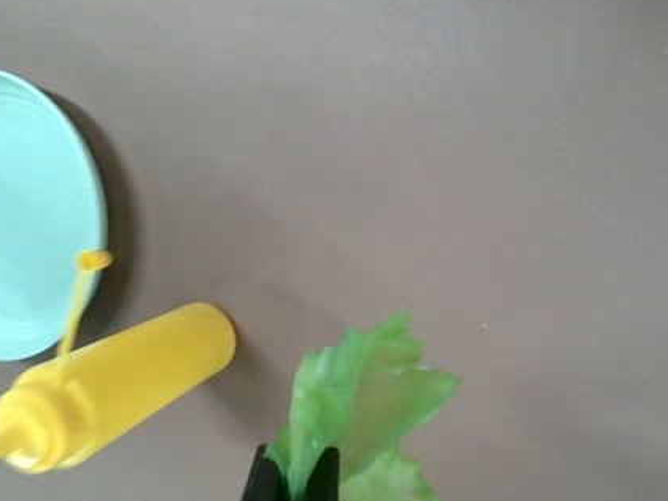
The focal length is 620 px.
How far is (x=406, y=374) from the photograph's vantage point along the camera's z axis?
7.11 inches

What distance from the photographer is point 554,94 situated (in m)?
0.311

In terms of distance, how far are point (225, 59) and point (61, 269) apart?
185 millimetres

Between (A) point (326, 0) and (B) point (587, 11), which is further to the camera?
(A) point (326, 0)

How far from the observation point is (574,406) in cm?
32.6

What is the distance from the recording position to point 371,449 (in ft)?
0.533

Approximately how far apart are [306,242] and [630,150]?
0.181m

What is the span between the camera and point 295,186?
14.37 inches

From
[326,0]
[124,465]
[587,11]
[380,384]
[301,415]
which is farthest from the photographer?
[124,465]

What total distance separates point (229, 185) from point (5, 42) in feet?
0.647

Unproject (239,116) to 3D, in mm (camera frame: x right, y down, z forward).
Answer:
(-57, -80, 372)

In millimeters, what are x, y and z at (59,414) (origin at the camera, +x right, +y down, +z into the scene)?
(-116, 69, 259)

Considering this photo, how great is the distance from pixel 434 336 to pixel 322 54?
0.562 feet

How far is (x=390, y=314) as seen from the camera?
0.353 m

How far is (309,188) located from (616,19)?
182mm

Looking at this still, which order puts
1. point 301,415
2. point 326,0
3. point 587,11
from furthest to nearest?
point 326,0 > point 587,11 > point 301,415

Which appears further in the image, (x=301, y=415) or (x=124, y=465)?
(x=124, y=465)

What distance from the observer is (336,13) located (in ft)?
1.129

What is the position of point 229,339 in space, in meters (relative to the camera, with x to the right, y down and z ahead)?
(-0.065, 0.055, 0.382)

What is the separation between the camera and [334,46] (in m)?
0.347

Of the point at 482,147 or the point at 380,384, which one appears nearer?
the point at 380,384

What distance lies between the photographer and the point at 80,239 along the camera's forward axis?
41.5cm

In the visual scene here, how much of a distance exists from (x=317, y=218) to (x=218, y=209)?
6.6 centimetres
